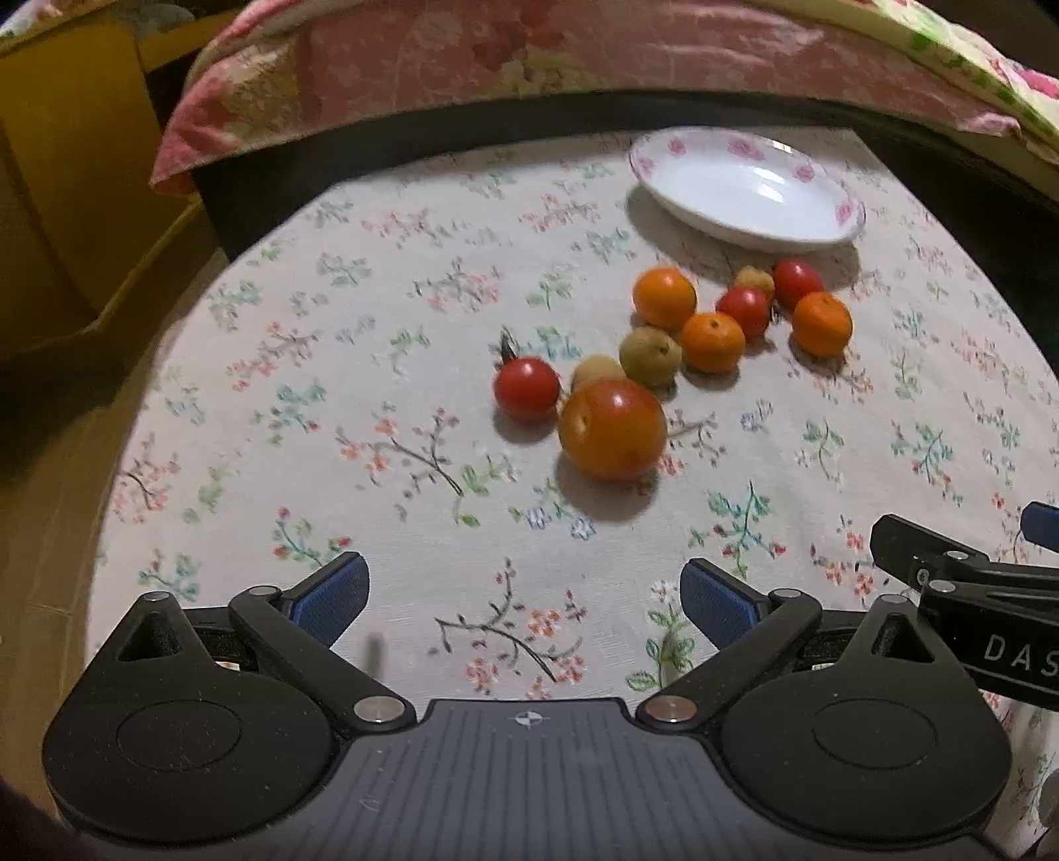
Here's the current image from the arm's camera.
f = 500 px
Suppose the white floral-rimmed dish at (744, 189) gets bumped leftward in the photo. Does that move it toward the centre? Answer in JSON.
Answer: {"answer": "yes"}
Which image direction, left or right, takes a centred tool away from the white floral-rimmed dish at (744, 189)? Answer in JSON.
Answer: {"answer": "left"}
